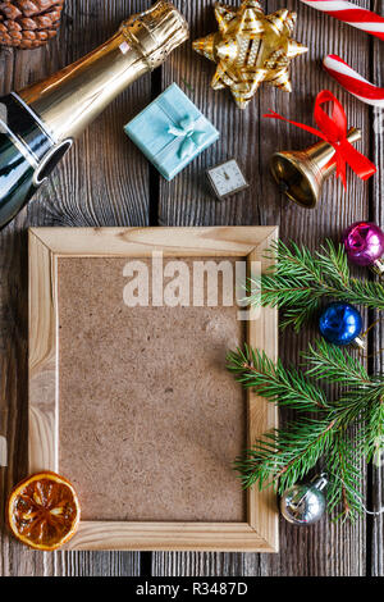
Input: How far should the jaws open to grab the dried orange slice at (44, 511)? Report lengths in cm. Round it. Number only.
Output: 5
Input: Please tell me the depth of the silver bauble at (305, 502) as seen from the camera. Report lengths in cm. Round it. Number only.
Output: 64
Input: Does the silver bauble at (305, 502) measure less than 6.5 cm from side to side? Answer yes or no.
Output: yes
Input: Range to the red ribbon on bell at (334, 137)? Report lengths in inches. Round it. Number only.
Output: 26
